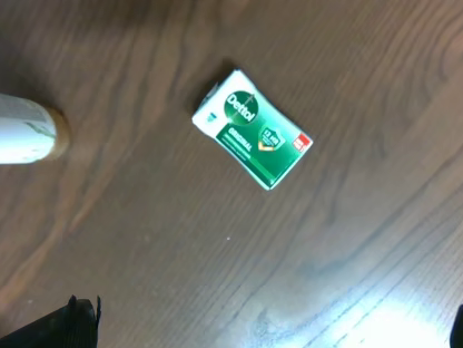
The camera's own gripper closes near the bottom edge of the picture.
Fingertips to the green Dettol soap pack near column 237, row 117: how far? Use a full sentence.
The distance from the fingertips to the green Dettol soap pack near column 237, row 117 is 0.219 meters.
